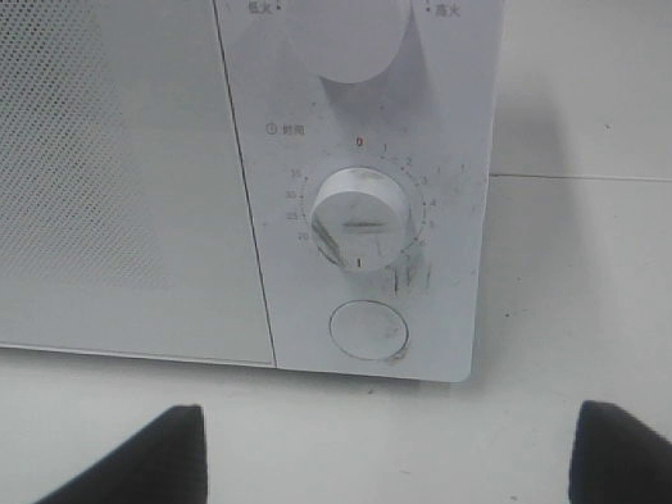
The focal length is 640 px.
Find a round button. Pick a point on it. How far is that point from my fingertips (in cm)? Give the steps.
Where the fingertips would meet: pixel (389, 449), depth ≈ 12.0 cm
Round button: pixel (366, 327), depth ≈ 28.3 cm
Forward = object depth − fingertip depth = 28.3 − 12.0 = 16.3 cm
Right of the fingertips ≈ -1.0 cm
Down from the fingertips ≈ -1.1 cm
Straight-line distance = √(forward² + right² + down²) = √(16.3² + (-1.0)² + (-1.1)²) = 16.4 cm
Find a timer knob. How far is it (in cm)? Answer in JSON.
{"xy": [358, 222], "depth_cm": 23.2}
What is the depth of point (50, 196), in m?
0.266
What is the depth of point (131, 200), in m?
0.261
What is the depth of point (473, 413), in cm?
30.4
